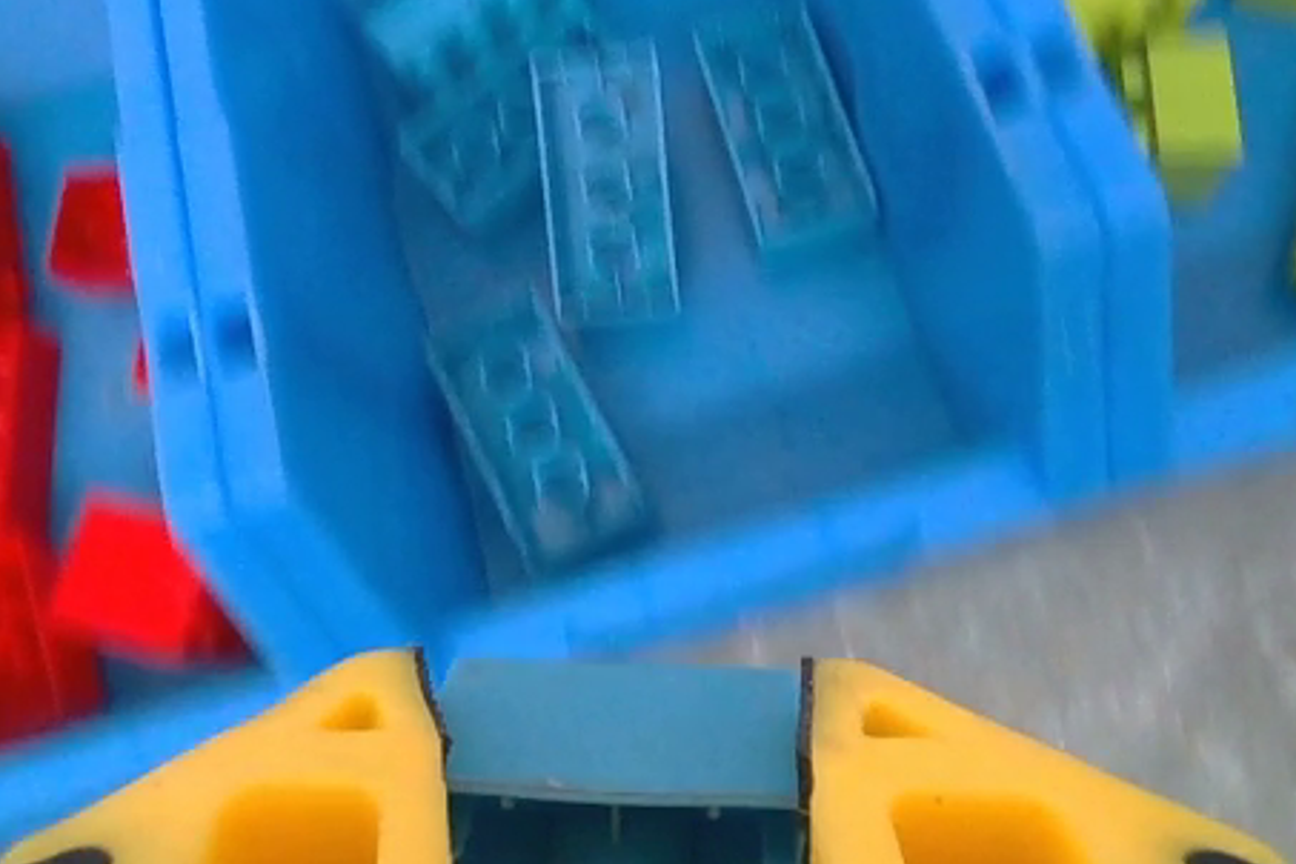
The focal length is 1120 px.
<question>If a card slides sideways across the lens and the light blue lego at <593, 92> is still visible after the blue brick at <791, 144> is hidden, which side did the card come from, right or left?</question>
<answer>right</answer>
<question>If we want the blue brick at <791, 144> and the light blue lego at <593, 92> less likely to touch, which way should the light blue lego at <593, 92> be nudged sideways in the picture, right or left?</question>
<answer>left</answer>
